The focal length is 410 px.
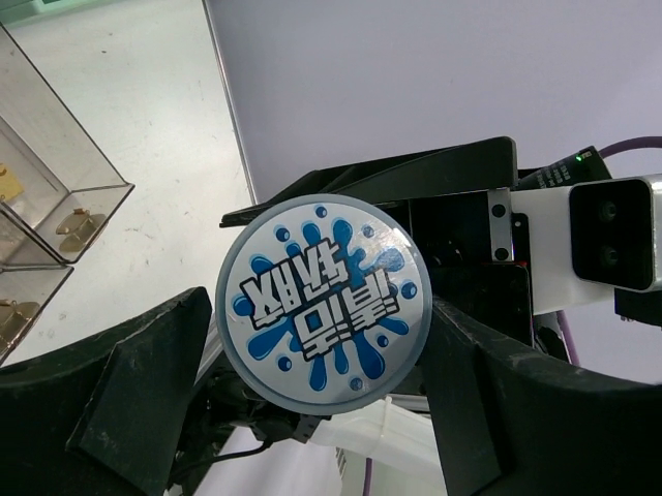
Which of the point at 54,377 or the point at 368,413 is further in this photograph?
the point at 368,413

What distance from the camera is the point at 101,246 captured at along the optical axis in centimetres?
35.5

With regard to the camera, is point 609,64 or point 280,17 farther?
point 280,17

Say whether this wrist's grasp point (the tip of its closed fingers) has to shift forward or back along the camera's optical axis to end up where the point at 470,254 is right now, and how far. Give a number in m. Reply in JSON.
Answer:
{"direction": "forward", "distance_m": 0.048}

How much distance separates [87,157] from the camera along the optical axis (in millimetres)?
292

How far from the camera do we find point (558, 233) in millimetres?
180

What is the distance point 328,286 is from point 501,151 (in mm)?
100

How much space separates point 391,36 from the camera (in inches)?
20.96

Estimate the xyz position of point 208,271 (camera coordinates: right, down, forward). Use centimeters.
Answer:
(-14.2, 2.4, 50.2)

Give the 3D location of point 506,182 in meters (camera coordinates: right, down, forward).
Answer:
(0.076, -0.029, 0.167)

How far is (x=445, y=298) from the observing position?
195 mm

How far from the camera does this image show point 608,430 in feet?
0.16

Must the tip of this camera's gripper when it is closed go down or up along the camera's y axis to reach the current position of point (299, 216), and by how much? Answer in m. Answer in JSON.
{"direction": "up", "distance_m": 0.027}

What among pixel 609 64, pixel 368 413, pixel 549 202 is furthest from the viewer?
pixel 609 64

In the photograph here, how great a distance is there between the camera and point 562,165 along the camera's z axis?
0.23 meters

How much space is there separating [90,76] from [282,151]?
0.32 metres

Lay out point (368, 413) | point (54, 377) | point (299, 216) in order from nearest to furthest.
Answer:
point (54, 377)
point (299, 216)
point (368, 413)

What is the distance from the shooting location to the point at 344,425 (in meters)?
0.42

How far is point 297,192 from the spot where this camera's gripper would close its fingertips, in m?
0.07

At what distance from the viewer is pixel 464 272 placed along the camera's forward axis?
7.47 inches

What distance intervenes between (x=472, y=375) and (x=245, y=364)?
0.06m

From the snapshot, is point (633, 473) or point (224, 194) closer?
point (633, 473)

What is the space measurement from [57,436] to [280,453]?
67.0 centimetres

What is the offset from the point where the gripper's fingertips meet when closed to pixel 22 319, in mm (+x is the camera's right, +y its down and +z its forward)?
(-173, 24, 89)

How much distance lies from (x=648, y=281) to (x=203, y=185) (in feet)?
1.48

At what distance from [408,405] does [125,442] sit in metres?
0.42

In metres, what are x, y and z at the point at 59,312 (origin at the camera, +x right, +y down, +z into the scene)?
(-0.207, 0.048, 0.316)
